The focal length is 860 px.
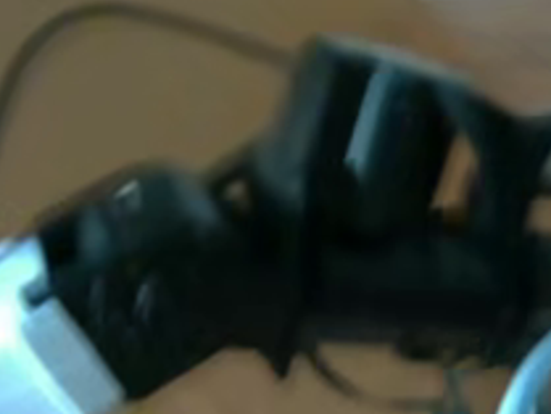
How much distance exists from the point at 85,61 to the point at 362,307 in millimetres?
682

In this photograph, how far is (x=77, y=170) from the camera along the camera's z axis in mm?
977

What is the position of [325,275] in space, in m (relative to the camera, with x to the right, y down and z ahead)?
(0.021, 0.026, 0.339)

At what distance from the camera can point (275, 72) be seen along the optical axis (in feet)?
3.401

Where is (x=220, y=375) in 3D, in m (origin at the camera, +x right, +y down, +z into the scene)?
(-0.052, 0.178, 0.953)

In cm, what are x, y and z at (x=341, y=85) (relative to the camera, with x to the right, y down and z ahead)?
(2.6, -4.6, 32.5)

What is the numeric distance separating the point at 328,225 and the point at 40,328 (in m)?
0.106

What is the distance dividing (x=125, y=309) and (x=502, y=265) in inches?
6.39

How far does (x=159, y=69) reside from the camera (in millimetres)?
987

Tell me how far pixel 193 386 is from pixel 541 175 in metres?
0.661

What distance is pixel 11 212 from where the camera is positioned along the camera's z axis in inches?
37.93

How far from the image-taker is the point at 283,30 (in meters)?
1.026

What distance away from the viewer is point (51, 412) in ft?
1.026

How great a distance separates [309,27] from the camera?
3.417ft

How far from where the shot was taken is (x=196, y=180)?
35.3cm

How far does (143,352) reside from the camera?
313 millimetres
